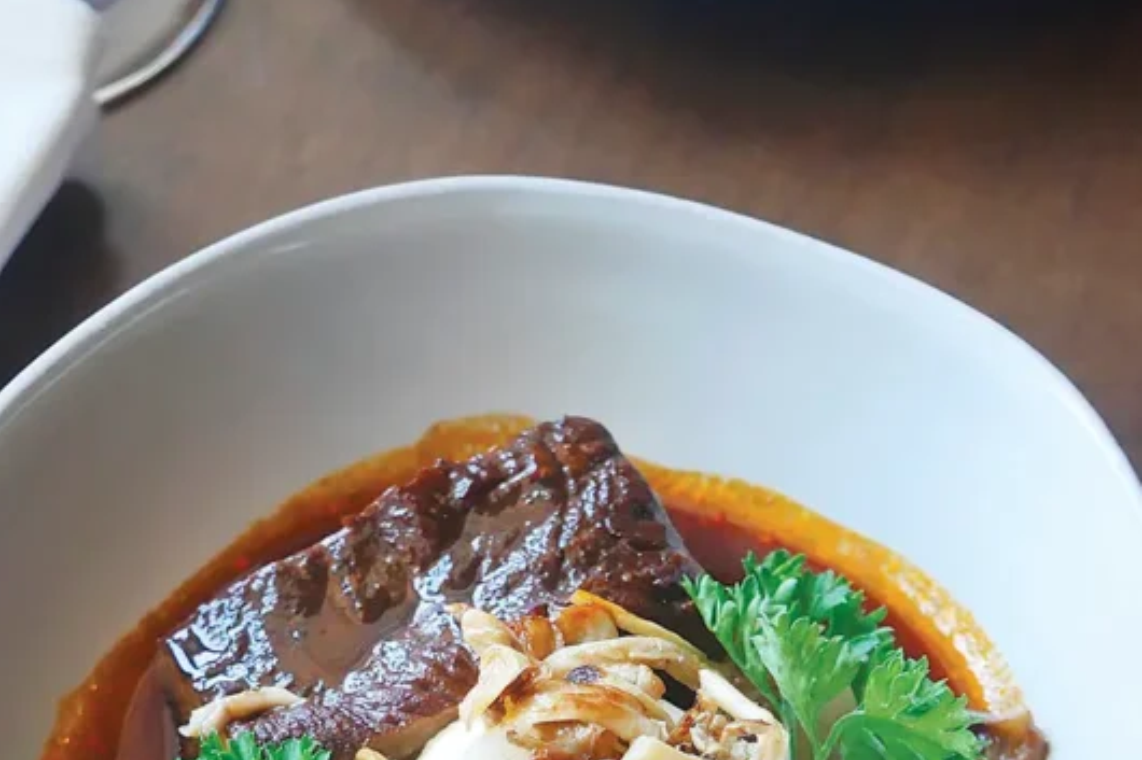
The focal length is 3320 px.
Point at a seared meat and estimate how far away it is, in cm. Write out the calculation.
Position in the image: (432, 565)
Edge pixels: (184, 698), (649, 494)
Span in the image = √((649 − 184)² + (698 − 494)²) = 508 px
Real span ≈ 7.9 cm
Distance = focal length × real span ÷ span in the image = 3320 × 7.9 ÷ 508 = 51.6 cm
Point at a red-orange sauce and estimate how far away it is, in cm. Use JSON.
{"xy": [138, 746], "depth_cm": 51.8}
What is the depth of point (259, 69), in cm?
61.7
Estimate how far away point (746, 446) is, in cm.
53.9
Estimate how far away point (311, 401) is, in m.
0.543
